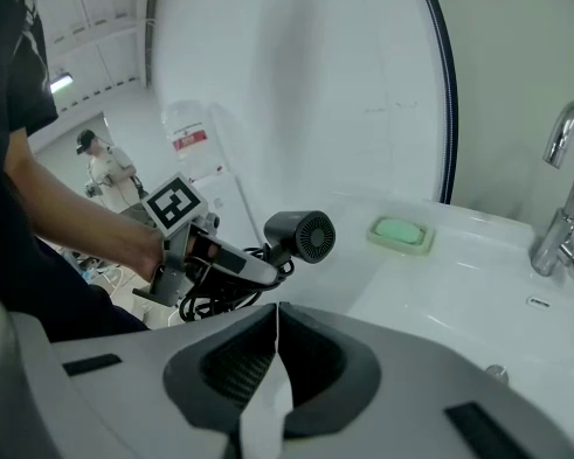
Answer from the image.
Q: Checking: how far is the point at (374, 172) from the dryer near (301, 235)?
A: Roughly 288 millimeters
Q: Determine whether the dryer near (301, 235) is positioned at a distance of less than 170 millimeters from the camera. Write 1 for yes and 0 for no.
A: 0
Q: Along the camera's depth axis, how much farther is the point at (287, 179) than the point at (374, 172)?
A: Roughly 284 millimeters
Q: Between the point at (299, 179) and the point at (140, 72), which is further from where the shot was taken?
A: The point at (140, 72)
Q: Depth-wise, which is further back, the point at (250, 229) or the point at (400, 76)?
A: The point at (250, 229)
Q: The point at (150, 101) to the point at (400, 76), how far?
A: Roughly 3757 millimeters
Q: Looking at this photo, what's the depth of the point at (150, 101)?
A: Roughly 2133 millimeters
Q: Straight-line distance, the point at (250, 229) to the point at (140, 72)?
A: Roughly 3101 millimeters
